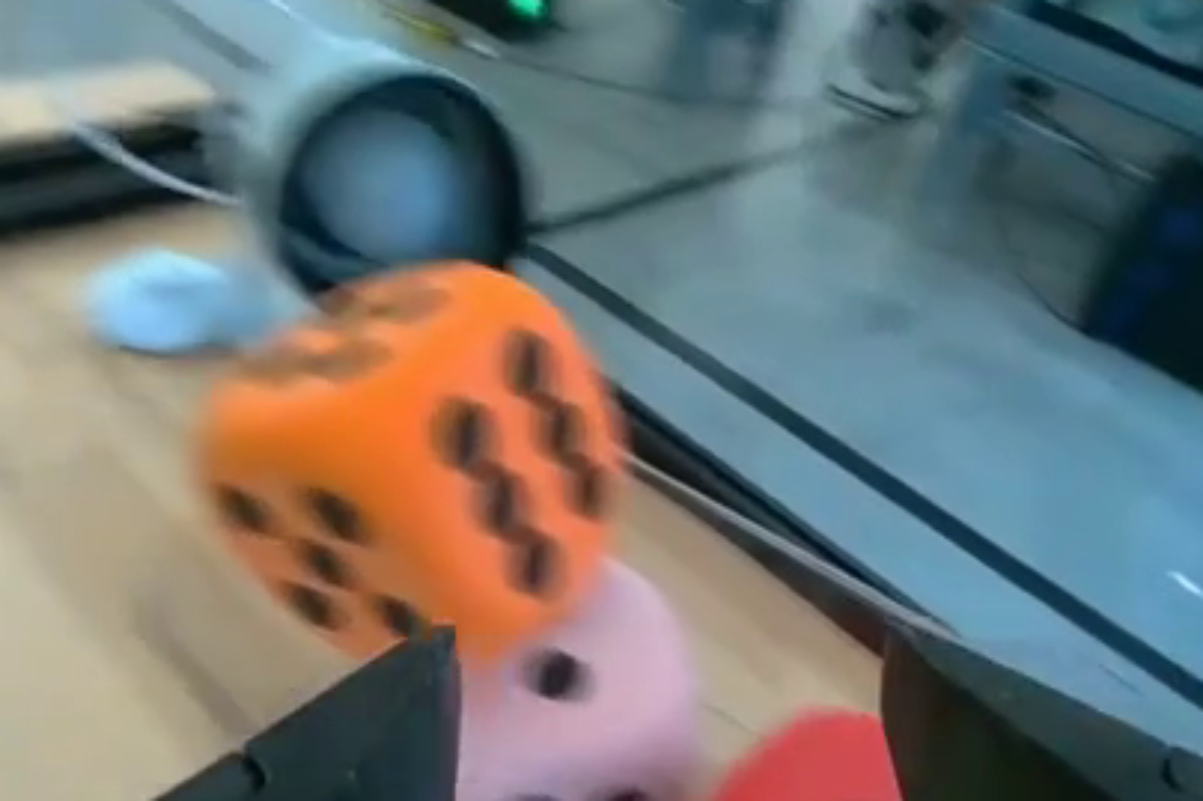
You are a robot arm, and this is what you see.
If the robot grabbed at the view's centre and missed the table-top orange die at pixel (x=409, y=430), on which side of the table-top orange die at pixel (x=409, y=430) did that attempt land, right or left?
Right.
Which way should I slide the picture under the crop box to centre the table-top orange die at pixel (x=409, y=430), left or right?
Right.
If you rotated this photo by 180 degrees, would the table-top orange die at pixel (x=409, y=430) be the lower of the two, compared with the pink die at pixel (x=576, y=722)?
Yes.
